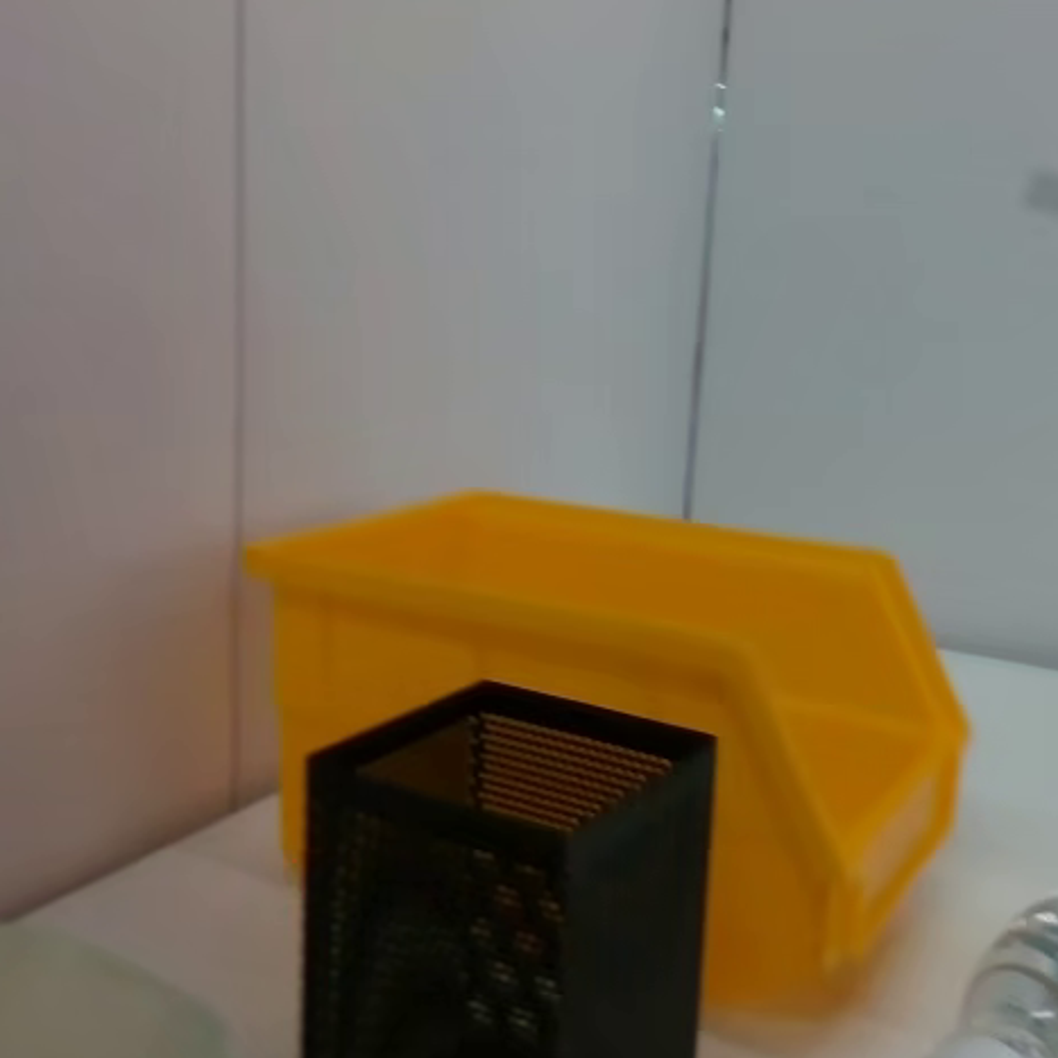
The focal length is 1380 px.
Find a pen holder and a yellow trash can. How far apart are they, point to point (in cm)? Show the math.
Pen holder: at (506, 909), depth ≈ 28.5 cm
Yellow trash can: at (619, 658), depth ≈ 39.6 cm
Offset across the image ≈ 5.0 cm
Depth offset = 39.6 − 28.5 = 11.1 cm
Total distance = √(offset across the image² + depth offset²) = √(5.0² + 11.1²) = 12.2 cm
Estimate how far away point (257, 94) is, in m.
0.505
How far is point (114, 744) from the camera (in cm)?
49.4
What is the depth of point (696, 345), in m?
0.855
